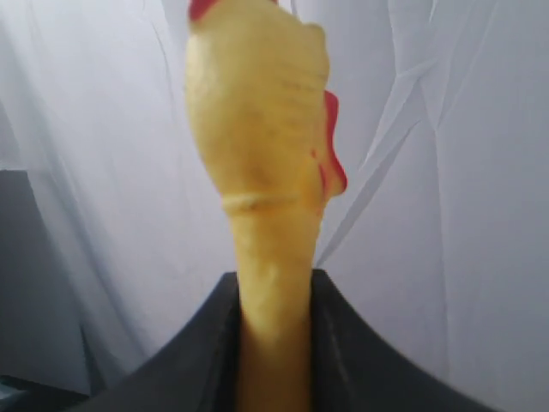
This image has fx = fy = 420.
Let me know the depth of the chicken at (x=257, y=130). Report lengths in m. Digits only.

0.090

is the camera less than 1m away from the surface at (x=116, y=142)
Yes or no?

yes

